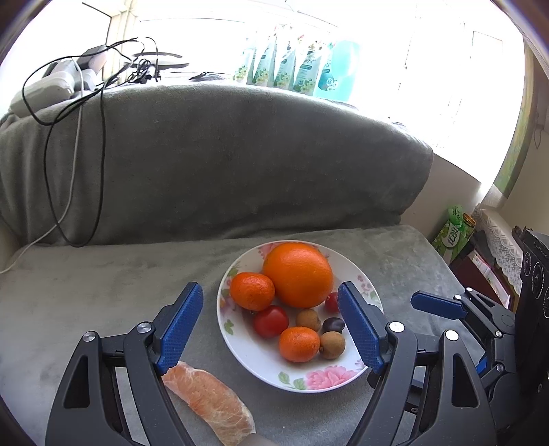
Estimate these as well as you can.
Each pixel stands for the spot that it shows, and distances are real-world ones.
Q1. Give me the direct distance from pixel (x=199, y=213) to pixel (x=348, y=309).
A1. Around 0.233 meters.

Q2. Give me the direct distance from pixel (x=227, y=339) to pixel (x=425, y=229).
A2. Around 0.707 meters.

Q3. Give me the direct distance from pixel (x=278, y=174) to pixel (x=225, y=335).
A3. Around 0.203 meters.

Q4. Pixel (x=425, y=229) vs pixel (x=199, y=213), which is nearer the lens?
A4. Pixel (x=199, y=213) is nearer.

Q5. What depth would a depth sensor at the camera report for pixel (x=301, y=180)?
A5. Roughly 0.290 meters from the viewpoint.

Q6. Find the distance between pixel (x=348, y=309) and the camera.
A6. Maybe 0.092 meters.

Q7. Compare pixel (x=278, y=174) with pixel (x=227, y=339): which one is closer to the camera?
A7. Going with pixel (x=227, y=339).

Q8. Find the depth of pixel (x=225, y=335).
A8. It's roughly 0.157 meters from the lens.

